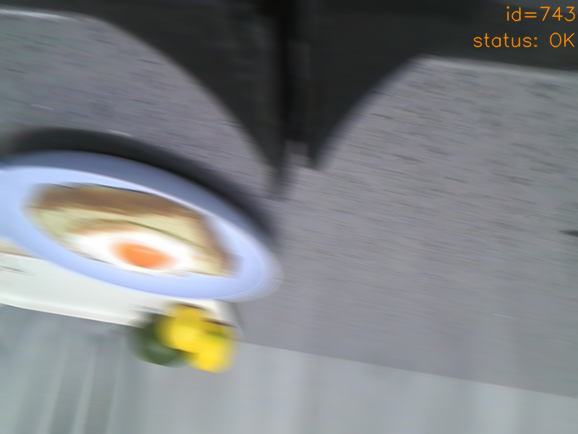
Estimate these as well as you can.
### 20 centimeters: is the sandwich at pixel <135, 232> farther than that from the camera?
yes

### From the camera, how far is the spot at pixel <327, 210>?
around 30.8 centimeters

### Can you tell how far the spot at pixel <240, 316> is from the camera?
around 61.3 centimeters

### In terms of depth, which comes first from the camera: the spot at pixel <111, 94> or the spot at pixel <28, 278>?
the spot at pixel <111, 94>

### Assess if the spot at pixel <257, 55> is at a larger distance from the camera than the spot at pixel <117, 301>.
no

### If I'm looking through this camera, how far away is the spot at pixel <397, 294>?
around 43.7 centimeters

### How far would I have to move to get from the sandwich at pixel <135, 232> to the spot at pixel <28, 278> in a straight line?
around 36.5 centimeters

